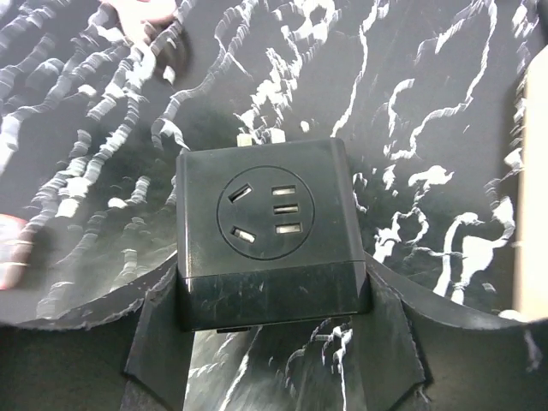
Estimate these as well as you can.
Let's figure out how wide the black cube plug located at (x=271, y=252) is.
5.7 centimetres
